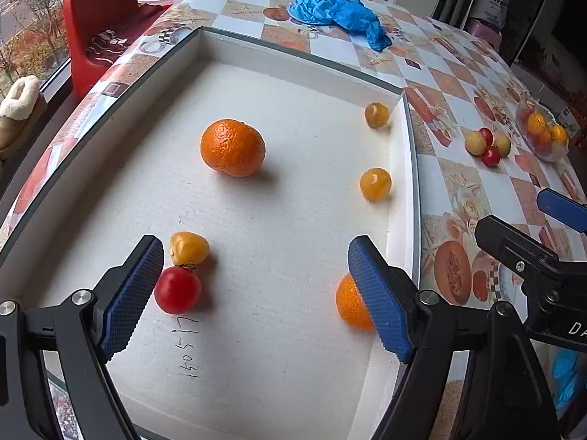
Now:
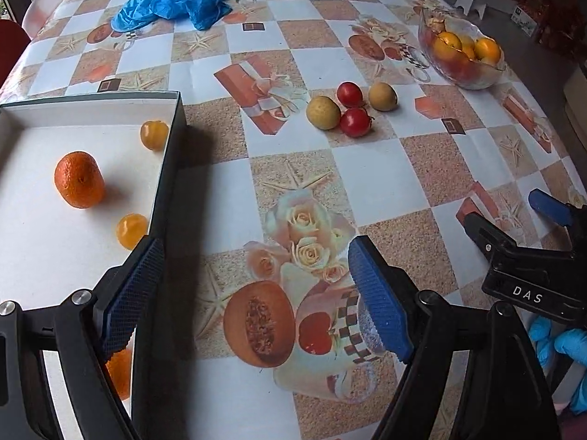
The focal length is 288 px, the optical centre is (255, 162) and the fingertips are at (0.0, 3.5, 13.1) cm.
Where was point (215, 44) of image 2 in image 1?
[390, 66]
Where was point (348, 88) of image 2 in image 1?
[485, 132]
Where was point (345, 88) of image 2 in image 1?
[484, 132]
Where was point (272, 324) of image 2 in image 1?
[460, 273]
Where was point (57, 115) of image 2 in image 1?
[261, 62]
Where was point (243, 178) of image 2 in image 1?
[435, 169]
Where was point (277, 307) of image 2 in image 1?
[462, 261]
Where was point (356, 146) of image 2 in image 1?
[489, 172]
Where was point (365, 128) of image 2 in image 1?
[496, 162]
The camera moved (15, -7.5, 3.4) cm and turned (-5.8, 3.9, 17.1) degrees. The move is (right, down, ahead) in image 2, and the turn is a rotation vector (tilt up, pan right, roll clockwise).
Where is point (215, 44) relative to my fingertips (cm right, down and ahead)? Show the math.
In image 1: (390, 66)
Lens distortion: too large to triangulate
Depth ≈ 29.4 cm
Right of the camera ≈ -4.4 cm
Down from the camera ≈ -12.9 cm
Offset = (right, down, depth) - fingertips = (-4.4, -12.9, 29.4) - (0.0, 3.5, 13.1) = (-4.4, -16.4, 16.3) cm
Between the fingers? no
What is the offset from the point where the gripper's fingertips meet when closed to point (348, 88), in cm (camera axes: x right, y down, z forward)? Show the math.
In image 1: (485, 132)
Lens distortion: too large to triangulate
Depth ≈ 23.0 cm
Right of the camera ≈ 7.8 cm
Down from the camera ≈ -6.3 cm
Offset = (right, down, depth) - fingertips = (7.8, -6.3, 23.0) - (0.0, 3.5, 13.1) = (7.8, -9.8, 9.9) cm
Between the fingers? no
